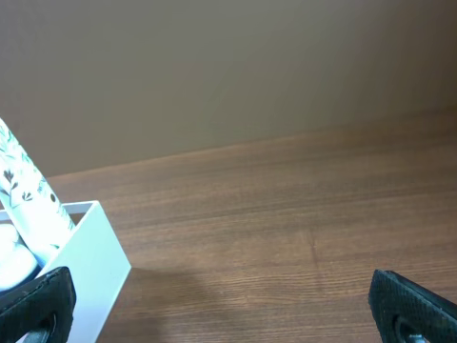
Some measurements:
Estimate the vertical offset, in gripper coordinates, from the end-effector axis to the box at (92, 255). Down 13.7 cm
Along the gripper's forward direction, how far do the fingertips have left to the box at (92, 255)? 17.4 cm
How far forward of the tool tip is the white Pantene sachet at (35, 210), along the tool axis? 15.9 cm
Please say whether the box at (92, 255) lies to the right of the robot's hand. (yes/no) No
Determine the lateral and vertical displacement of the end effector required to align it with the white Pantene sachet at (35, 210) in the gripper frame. Left 17.3 cm, then down 7.3 cm
